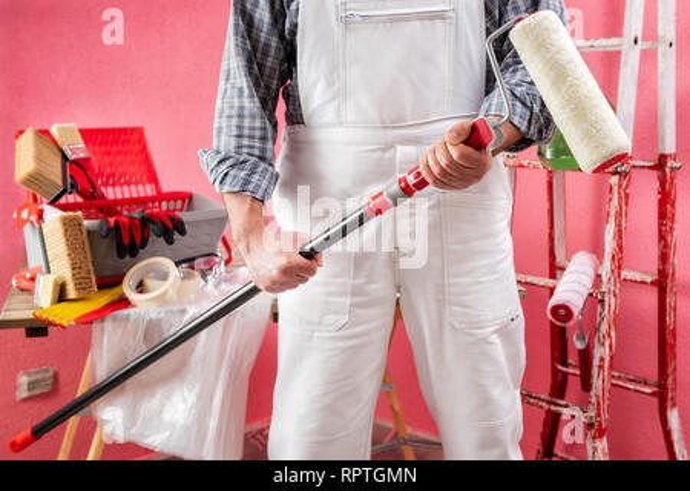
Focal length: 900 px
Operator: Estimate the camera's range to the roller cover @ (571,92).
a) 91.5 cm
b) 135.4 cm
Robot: b)
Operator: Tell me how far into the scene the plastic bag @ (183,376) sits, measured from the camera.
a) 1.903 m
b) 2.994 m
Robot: a)
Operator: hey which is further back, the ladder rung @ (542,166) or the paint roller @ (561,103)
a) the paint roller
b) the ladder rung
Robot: b)
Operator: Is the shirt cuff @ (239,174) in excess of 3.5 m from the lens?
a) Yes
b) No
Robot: b)
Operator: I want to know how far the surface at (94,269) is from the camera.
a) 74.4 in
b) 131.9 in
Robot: a)
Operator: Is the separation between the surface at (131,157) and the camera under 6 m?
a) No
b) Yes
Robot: b)
